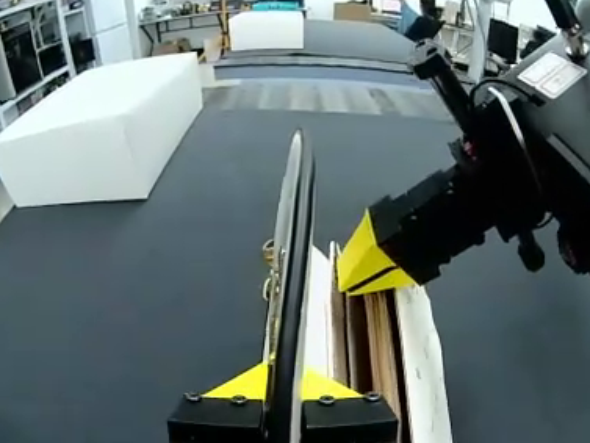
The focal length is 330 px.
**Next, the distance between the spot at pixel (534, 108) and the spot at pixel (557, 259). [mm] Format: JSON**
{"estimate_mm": 438}

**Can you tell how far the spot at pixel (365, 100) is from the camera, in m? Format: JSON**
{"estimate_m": 0.825}

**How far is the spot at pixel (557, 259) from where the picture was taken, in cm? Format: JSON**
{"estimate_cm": 39.6}

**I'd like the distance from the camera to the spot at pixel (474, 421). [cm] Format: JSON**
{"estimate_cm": 23.4}

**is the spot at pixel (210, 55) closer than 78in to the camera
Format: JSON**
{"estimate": false}

